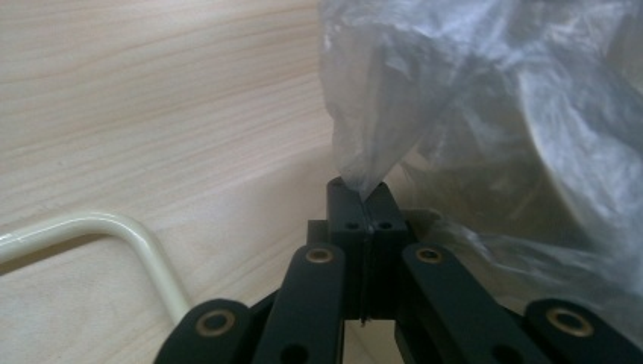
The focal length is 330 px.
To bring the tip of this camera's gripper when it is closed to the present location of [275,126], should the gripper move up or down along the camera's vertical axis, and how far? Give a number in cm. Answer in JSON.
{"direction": "up", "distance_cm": 4.2}

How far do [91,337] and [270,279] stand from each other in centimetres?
8.0

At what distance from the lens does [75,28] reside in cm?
18.3

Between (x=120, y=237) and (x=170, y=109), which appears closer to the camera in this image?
(x=120, y=237)

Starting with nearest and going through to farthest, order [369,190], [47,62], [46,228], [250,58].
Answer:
[369,190], [46,228], [47,62], [250,58]

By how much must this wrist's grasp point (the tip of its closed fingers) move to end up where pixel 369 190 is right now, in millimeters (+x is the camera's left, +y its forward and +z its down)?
(-5, -13, -5)

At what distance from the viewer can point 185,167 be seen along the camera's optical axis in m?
0.177

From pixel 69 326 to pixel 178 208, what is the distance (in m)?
0.066

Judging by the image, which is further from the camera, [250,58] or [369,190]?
[250,58]

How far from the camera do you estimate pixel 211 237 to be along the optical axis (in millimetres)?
169

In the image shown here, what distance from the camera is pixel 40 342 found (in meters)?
0.134

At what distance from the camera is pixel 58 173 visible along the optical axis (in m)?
0.156

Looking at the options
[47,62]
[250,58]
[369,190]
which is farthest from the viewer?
[250,58]

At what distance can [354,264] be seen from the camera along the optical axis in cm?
8.2

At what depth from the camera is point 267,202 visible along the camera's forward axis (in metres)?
0.185

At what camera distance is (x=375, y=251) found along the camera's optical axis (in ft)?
0.268

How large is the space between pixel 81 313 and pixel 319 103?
0.169 m

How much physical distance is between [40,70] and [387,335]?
231 millimetres

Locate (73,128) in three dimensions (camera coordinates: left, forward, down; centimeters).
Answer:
(12.6, 16.5, -2.7)

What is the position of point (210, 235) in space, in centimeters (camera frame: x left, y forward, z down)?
(5.8, 16.9, 2.8)

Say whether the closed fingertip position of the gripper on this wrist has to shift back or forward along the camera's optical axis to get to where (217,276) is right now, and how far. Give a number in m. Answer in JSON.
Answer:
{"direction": "forward", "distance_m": 0.050}

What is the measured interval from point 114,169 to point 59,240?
1.57 inches

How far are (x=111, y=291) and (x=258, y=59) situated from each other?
0.157m

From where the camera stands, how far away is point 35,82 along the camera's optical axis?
167mm

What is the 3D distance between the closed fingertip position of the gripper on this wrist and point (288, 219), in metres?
0.079

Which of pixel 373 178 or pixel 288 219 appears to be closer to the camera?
pixel 373 178

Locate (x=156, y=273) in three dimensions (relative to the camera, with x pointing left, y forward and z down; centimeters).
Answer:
(7.8, 15.5, 4.3)
